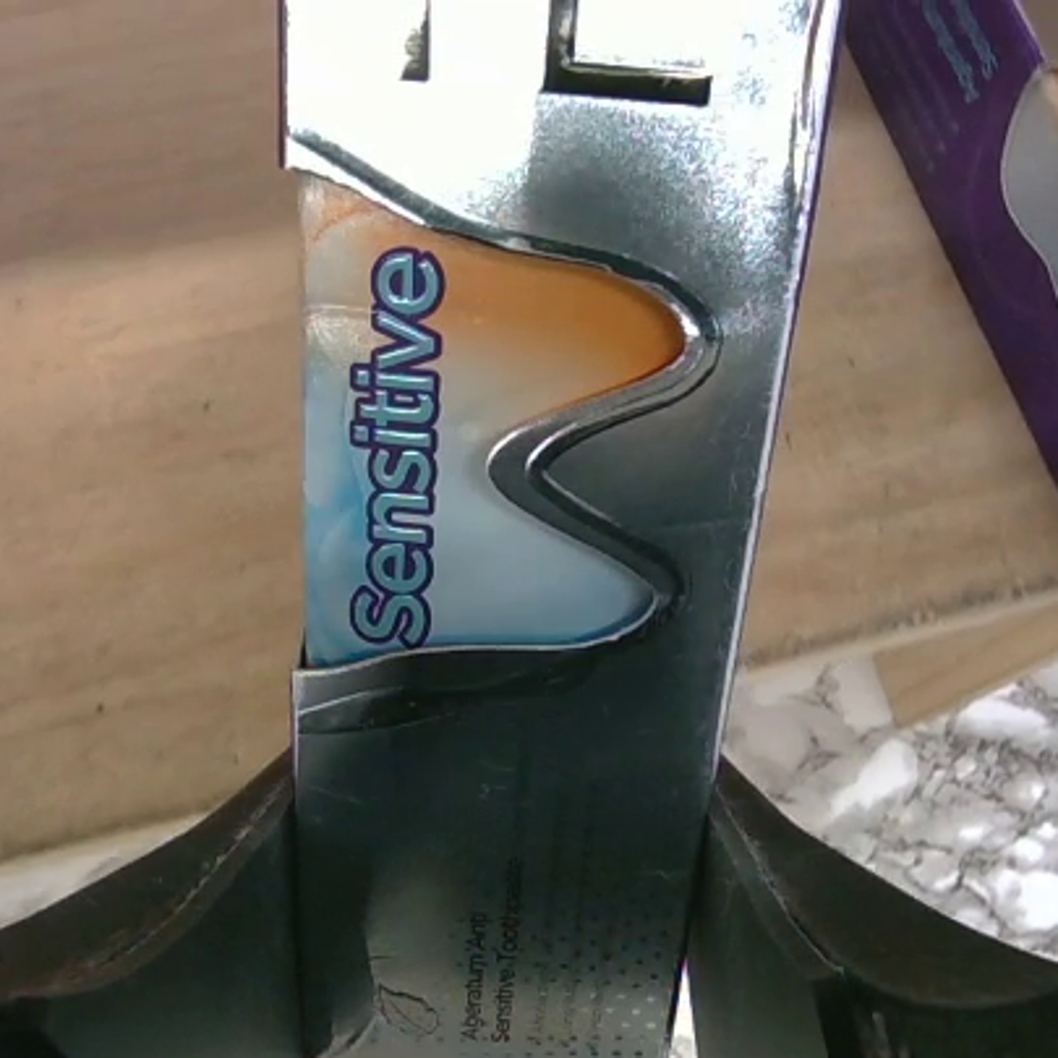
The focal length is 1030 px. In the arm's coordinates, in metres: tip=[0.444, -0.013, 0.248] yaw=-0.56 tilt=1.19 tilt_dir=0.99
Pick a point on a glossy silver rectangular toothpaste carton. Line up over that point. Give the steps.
Glossy silver rectangular toothpaste carton: at (557, 194)
Spot straight below the gripper: (503, 768)
Error right in the image ≈ 0.005 m
Error up in the image ≈ 0.035 m
Image right, in the arm's axes = (cos(yaw), sin(yaw)) = (cos(-0.56), sin(-0.56)) = (0.847, -0.531)
Image up, in the arm's axes = (-sin(yaw), cos(yaw)) = (0.531, 0.847)
Move = error right × image right + error up × image up = 0.005 × (0.847, -0.531) + 0.035 × (0.531, 0.847) = (0.023, 0.027) m
New position = tip + move = (0.444, -0.013) + (0.023, 0.027) = (0.467, 0.014) m
Length of the move = √(0.023² + 0.027²) = 0.035 m
Lined up before moving (within 0.02 m)? 0.035 ≥ 0.02, so no
